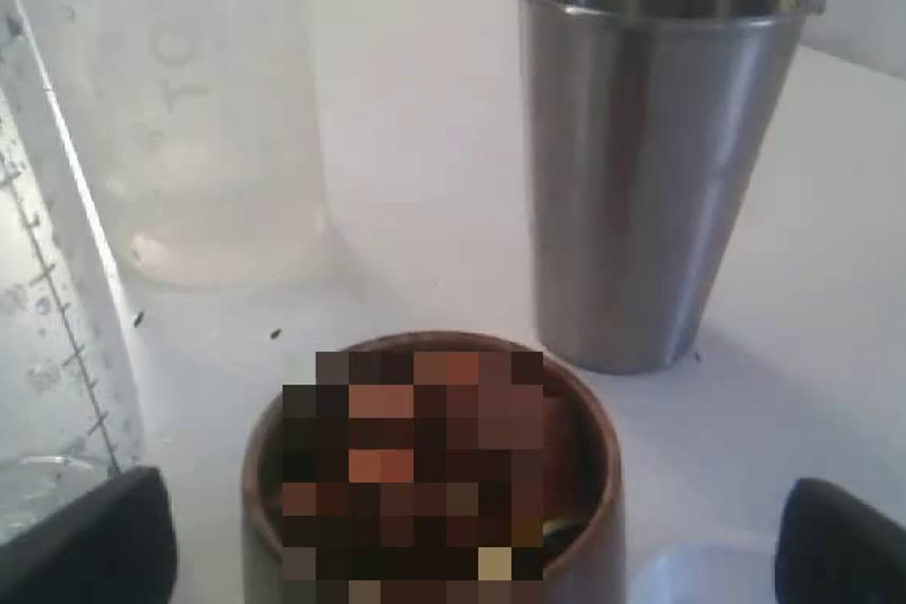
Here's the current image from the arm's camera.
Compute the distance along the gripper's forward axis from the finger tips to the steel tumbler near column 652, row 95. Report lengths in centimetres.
10.1 cm
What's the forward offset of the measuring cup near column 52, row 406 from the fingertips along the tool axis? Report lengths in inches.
2.4 in
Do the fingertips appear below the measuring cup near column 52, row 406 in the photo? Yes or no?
Yes
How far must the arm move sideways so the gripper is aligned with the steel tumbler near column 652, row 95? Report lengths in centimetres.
Right by 4.5 cm
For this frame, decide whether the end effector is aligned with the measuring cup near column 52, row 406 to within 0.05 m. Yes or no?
No
